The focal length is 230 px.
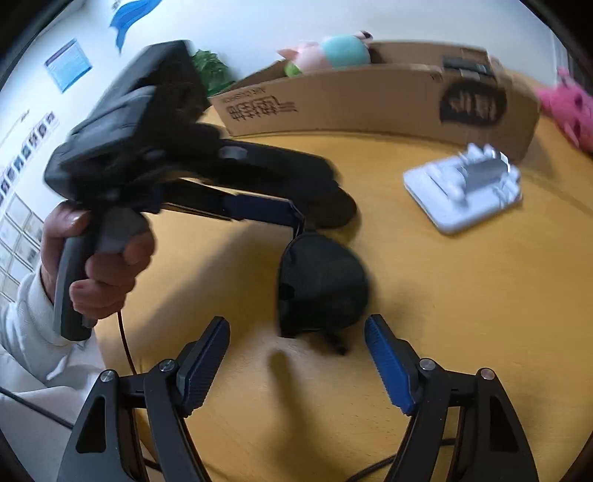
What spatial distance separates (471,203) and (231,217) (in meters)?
0.179

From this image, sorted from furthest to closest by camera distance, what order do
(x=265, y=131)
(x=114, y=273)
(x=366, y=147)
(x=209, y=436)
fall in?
(x=265, y=131)
(x=366, y=147)
(x=209, y=436)
(x=114, y=273)

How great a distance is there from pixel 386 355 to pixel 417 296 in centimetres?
5.8

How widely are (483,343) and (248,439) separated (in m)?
0.160

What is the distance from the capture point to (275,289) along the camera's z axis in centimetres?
16.7

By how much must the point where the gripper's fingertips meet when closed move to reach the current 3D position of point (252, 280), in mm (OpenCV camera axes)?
(-36, -18, 49)

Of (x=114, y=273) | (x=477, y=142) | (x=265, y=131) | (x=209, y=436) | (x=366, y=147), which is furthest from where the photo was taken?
(x=265, y=131)

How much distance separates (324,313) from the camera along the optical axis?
12.0 centimetres

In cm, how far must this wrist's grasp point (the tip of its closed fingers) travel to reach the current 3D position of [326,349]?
2.6

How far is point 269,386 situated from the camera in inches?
5.11

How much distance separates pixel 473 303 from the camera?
4.33 inches

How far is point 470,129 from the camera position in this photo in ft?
0.479

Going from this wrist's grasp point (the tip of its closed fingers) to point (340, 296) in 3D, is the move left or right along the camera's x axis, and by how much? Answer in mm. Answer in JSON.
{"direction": "right", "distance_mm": 22}

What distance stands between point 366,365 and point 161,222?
0.318m

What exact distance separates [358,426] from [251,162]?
14.1cm

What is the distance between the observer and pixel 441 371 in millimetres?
66

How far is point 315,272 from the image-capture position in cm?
12.4

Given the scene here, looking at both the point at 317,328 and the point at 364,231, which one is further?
the point at 364,231

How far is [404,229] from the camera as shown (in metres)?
0.155

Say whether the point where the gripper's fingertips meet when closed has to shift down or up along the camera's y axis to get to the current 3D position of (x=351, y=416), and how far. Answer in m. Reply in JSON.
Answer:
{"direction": "down", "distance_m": 0.054}

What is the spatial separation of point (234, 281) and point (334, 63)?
45.4 cm

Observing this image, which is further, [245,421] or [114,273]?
[245,421]

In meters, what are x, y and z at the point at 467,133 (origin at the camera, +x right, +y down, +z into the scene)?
(0.166, -0.122, 0.152)

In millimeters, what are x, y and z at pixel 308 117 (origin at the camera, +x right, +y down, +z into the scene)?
(13, -176, 248)

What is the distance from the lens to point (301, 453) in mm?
100

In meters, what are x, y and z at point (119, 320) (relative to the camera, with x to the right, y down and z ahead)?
(-0.227, 0.080, 0.217)

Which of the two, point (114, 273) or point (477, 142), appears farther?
point (477, 142)
